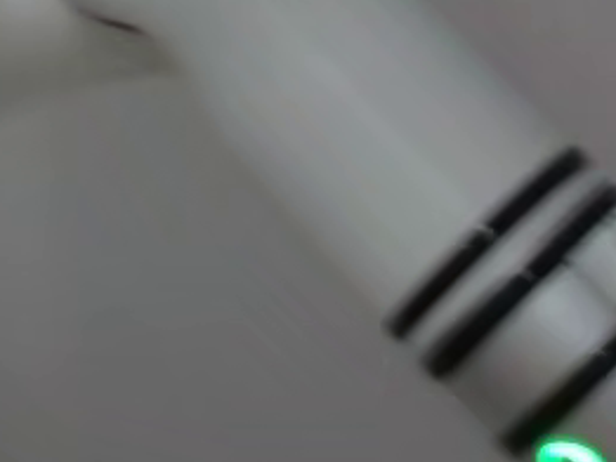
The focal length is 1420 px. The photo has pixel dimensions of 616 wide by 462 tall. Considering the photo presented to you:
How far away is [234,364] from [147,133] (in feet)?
0.708

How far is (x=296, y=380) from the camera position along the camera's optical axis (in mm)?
1223

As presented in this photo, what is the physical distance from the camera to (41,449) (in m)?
1.254

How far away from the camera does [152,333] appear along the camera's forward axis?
121.1cm

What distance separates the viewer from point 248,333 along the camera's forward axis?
3.962 feet

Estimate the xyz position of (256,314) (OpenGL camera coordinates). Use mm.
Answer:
(-43, -70, -1200)

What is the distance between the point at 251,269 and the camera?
3.885 feet

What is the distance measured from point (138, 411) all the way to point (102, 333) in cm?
8.0

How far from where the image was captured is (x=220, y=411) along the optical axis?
1238mm

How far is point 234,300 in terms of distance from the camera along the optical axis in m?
1.196

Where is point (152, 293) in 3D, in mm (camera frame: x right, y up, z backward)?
(-129, -52, -1196)

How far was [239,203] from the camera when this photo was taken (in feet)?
3.818

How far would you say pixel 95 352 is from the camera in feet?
3.996

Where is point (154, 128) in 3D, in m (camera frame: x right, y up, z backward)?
(-0.121, 0.082, -1.142)
